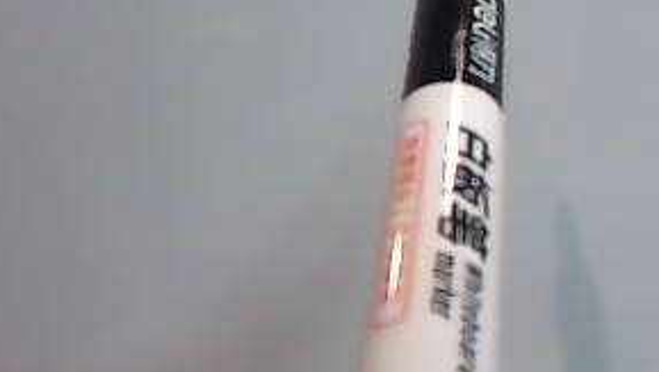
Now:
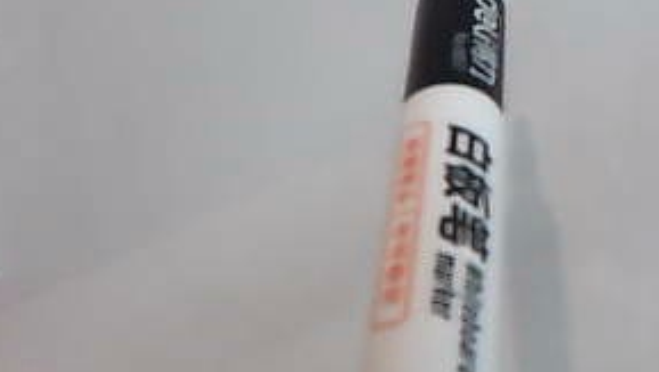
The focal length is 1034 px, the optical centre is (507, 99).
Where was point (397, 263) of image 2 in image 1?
moved
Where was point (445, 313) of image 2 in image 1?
moved
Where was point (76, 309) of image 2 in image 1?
out of view
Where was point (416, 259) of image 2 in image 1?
moved
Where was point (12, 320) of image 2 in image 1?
out of view
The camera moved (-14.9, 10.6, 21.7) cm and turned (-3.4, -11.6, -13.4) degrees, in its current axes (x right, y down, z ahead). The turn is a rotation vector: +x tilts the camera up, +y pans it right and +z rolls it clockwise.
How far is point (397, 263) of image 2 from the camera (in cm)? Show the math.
In image 1: it moved, so can't triangulate
Estimated depth ≈ 11.5 cm
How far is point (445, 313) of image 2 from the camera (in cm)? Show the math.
In image 1: it moved, so can't triangulate
Estimated depth ≈ 11.0 cm
